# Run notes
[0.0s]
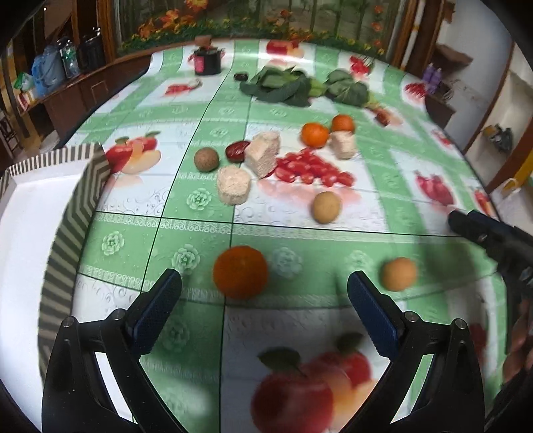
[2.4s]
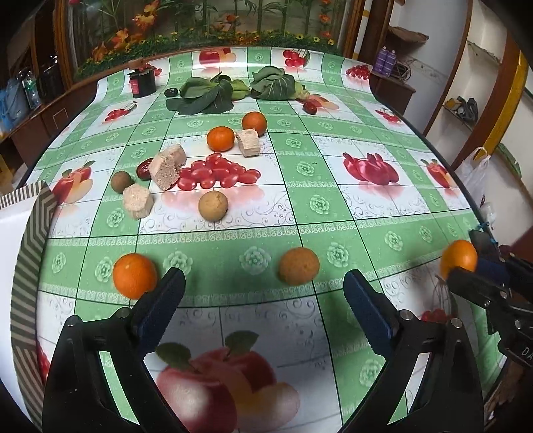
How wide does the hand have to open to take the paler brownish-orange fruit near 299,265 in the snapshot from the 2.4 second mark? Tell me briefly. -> Somewhere near 28 millimetres.
